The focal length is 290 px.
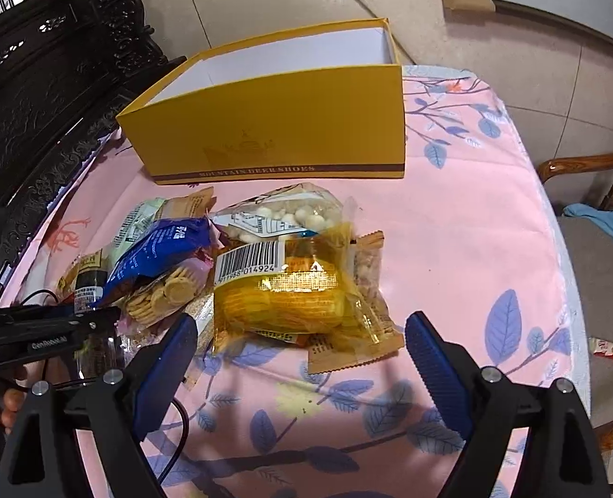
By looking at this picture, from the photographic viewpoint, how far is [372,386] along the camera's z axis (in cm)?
17.1

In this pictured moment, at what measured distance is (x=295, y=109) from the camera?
0.232 metres

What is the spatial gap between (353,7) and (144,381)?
577 millimetres

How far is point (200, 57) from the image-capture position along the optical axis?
1.310 feet

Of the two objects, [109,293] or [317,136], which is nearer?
[109,293]

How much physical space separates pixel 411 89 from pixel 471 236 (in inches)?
11.68

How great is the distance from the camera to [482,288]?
0.629ft

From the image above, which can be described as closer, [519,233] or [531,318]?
[531,318]

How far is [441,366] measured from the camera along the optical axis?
0.081 metres

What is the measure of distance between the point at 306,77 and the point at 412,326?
198mm

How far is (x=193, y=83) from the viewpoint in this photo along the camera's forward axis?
1.310 feet

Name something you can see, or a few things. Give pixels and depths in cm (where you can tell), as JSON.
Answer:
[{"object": "yellow corn pack", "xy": [288, 297], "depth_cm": 15.4}, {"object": "carved dark cabinet", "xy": [24, 85]}, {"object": "pink tablecloth", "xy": [457, 231], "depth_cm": 22.5}, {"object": "open yellow shoebox", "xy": [278, 127], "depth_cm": 25.3}]

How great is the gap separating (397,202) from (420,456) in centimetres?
21.3

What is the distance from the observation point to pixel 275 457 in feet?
0.506

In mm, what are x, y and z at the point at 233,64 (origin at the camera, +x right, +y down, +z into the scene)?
(-123, -311, 408)

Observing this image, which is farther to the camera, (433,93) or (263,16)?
(263,16)

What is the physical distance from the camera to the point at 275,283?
0.154 m

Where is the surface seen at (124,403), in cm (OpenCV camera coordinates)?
(-5.1, 4.4, 6.1)
